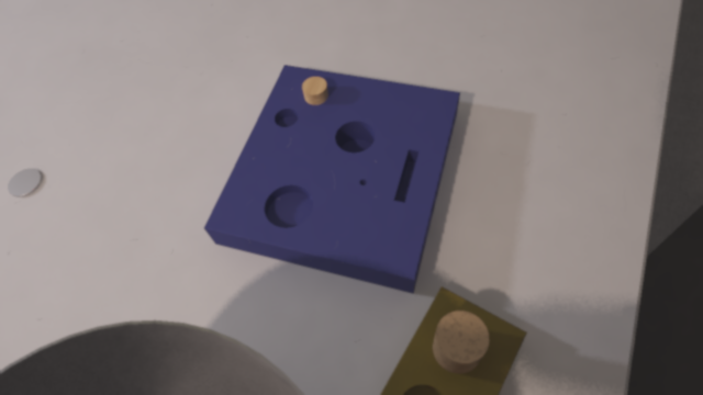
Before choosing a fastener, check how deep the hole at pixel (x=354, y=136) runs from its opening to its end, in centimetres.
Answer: About 2 centimetres.
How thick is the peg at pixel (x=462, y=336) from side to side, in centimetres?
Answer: About 2 centimetres.
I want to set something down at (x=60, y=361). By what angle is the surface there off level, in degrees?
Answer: About 89°.
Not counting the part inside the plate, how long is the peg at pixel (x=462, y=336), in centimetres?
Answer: About 2 centimetres.
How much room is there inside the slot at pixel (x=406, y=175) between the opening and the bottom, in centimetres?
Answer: About 1 centimetre.
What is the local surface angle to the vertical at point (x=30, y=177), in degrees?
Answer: About 90°.
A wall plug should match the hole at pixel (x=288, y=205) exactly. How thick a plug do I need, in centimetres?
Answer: About 3 centimetres.
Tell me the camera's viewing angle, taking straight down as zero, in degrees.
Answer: About 31°.
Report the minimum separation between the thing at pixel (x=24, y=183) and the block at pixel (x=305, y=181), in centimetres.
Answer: About 13 centimetres.
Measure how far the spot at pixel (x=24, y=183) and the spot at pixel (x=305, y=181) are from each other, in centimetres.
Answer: About 19 centimetres.
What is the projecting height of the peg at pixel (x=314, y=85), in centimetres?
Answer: About 1 centimetre.
